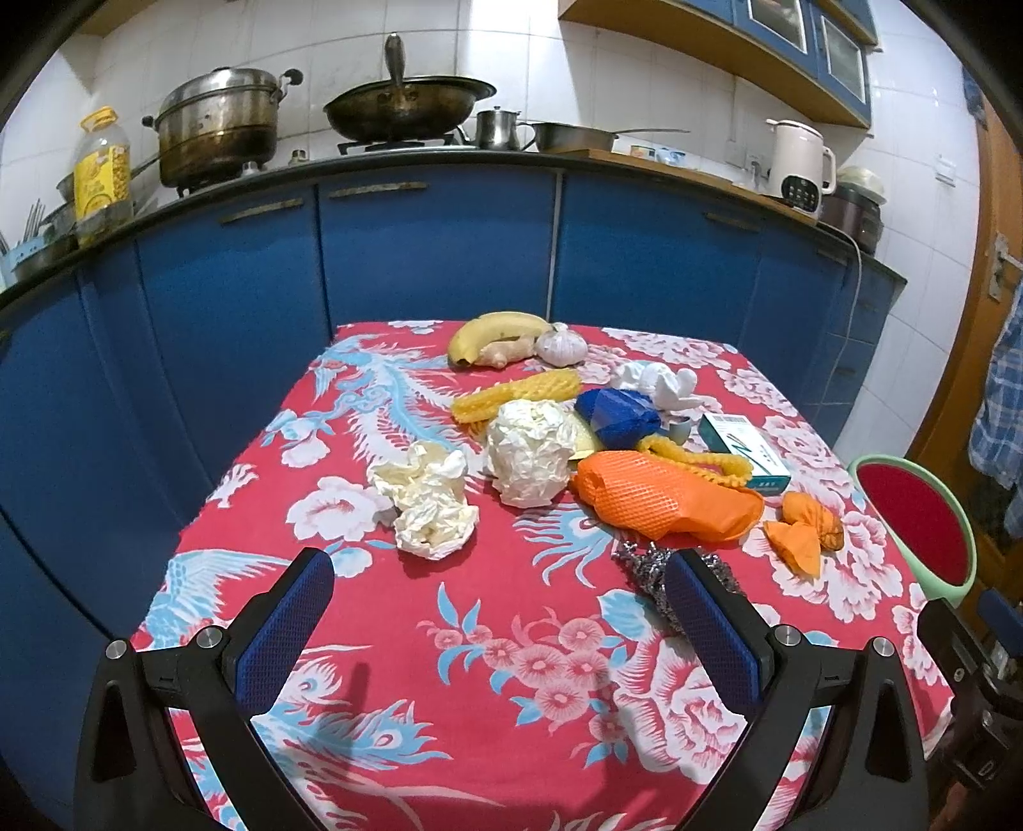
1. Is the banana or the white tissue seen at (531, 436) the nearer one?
The white tissue.
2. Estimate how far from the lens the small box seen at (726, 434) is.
About 29.3 cm.
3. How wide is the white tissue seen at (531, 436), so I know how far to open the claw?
About 5.2 cm.
